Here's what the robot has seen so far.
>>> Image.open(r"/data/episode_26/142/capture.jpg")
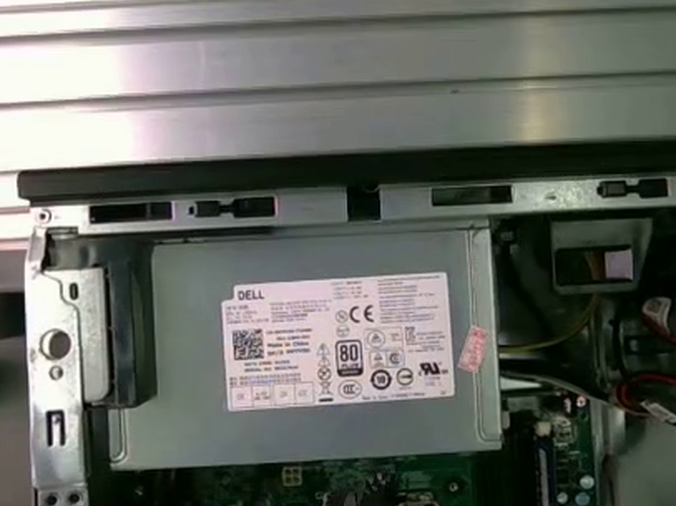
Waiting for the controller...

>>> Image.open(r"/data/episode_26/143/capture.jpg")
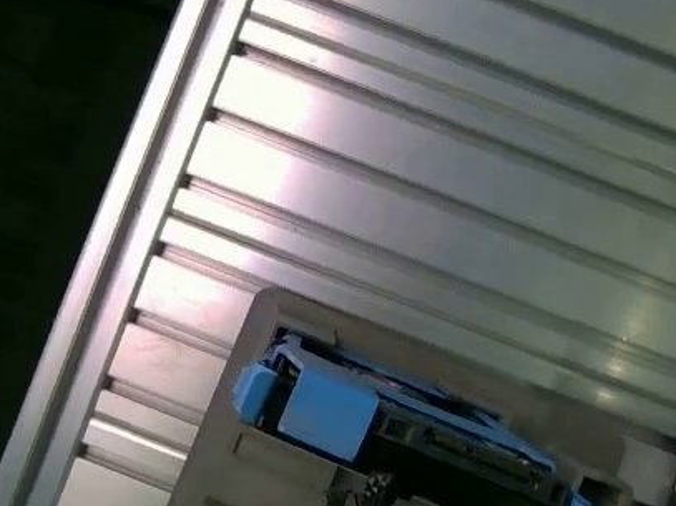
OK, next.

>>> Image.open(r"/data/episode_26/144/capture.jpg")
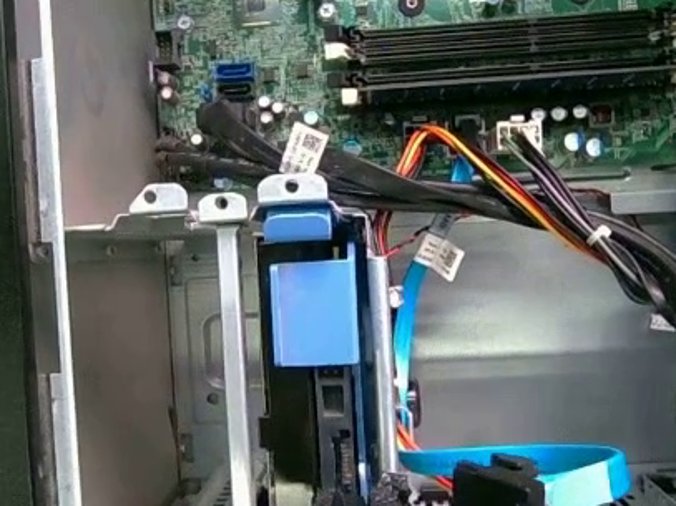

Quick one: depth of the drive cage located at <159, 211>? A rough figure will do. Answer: About 17 cm
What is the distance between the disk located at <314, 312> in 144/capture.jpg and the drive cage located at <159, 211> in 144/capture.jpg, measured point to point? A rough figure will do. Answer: About 5 cm
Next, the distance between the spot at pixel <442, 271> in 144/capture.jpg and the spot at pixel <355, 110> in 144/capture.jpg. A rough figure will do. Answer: About 9 cm
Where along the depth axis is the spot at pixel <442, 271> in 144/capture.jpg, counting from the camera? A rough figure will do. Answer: About 26 cm
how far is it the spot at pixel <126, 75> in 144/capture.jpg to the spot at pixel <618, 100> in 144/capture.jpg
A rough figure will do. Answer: About 21 cm
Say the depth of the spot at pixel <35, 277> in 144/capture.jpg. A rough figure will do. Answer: About 16 cm
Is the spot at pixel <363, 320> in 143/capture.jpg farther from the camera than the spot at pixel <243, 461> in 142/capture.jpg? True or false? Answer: True
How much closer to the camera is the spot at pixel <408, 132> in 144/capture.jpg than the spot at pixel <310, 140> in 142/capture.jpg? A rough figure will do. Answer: 11 cm
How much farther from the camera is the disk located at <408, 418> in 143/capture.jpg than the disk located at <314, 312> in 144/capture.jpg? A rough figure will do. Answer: 4 cm
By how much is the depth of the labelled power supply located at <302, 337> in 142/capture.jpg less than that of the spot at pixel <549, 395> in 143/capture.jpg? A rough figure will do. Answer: 14 cm
